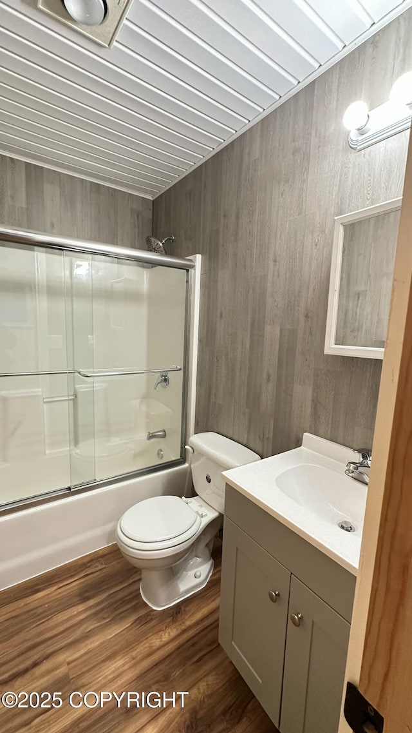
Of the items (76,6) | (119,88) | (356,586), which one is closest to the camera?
(356,586)

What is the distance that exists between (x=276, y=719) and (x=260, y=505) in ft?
2.25

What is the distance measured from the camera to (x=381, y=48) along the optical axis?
1.11 meters

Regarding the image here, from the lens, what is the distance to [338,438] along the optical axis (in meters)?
1.31

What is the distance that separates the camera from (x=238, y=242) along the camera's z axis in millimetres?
1747

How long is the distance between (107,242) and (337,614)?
2479mm

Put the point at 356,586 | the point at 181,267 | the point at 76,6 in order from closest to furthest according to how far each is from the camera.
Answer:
the point at 356,586 → the point at 76,6 → the point at 181,267

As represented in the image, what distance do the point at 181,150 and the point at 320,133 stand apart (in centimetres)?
89

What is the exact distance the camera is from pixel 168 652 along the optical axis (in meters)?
1.33

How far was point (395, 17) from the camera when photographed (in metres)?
1.06

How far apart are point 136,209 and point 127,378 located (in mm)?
1338

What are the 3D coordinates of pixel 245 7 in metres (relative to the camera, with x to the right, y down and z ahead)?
(0.13, -1.21, 1.06)

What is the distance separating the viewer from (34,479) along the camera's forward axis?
6.81 feet

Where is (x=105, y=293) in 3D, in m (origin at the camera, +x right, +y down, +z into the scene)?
(-0.70, -0.52, 2.21)

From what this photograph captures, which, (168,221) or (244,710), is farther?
(168,221)

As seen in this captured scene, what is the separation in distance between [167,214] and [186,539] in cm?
216

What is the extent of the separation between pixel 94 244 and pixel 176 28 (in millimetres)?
948

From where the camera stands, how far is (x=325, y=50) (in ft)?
3.95

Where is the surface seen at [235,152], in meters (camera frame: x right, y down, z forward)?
(0.16, -1.19, 1.74)

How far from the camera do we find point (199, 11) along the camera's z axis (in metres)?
1.07

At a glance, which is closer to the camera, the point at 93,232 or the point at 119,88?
the point at 119,88

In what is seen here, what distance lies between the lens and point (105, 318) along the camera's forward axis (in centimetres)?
228

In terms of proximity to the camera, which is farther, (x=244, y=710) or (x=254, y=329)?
(x=254, y=329)
